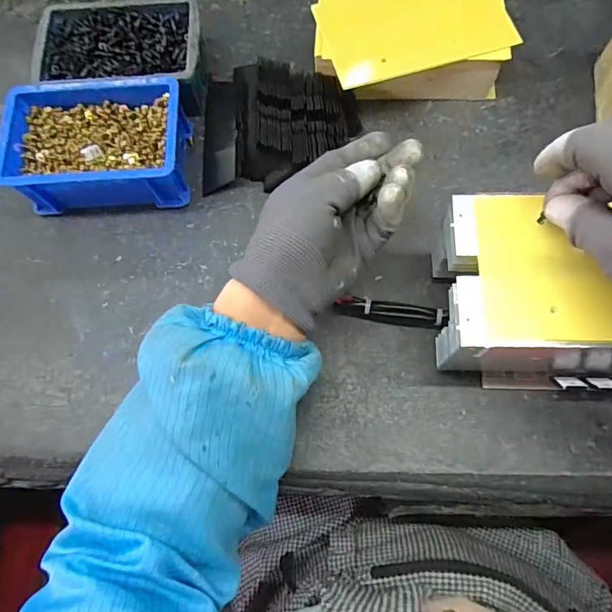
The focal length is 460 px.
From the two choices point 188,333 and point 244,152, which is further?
point 244,152

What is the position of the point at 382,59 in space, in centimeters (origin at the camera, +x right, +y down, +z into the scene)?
(6.6, -21.1, 39.4)

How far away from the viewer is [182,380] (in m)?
0.259

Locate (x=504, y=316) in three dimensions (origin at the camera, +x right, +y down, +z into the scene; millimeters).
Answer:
(122, 7, 276)

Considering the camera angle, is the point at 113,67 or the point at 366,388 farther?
the point at 113,67

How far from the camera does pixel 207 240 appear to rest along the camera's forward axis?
40.5cm

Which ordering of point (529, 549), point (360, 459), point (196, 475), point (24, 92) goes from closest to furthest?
point (196, 475) → point (360, 459) → point (24, 92) → point (529, 549)

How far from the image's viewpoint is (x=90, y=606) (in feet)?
0.762

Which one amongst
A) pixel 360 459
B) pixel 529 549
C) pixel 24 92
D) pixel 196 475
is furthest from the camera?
pixel 529 549

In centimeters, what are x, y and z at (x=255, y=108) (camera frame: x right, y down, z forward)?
(-4.5, -17.8, 41.7)

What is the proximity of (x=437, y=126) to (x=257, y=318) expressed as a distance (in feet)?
0.918

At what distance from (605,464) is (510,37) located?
0.357 metres

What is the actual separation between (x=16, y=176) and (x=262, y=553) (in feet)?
1.337

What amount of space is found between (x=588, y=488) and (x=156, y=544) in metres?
0.293

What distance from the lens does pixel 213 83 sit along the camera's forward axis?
0.461 metres

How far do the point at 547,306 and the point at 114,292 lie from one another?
330mm

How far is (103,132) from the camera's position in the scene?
407mm

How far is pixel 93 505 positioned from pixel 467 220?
0.959ft

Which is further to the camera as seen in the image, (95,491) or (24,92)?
(24,92)

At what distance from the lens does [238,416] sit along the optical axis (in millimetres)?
269

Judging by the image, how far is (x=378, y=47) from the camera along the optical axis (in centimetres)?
39.7

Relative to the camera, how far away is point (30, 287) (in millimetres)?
398

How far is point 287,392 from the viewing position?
266 mm
